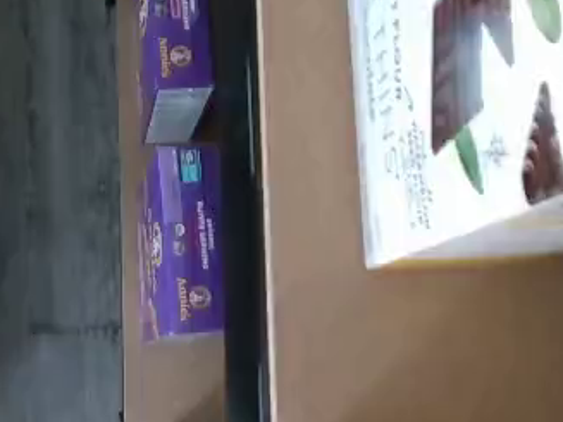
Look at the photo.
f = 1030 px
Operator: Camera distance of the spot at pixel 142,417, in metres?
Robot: 0.932
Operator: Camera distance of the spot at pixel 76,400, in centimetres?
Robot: 98.5
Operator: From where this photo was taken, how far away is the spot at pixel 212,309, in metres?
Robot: 0.751
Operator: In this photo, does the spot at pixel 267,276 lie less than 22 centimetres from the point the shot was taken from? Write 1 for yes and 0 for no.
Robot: 0
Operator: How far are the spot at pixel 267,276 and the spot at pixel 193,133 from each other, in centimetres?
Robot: 69.4
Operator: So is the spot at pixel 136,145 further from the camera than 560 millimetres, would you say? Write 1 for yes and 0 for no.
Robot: 1
